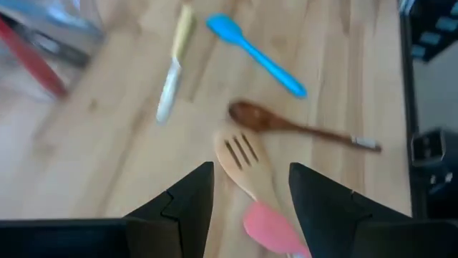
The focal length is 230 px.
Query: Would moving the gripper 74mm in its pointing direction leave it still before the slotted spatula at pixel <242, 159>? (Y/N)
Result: Y
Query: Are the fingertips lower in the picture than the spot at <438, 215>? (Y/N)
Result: N
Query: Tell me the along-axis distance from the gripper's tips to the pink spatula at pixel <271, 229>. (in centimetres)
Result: 10.9
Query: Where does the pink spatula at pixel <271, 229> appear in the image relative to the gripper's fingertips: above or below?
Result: below
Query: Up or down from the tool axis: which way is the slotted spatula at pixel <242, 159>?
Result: down
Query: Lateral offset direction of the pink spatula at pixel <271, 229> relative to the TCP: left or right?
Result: right
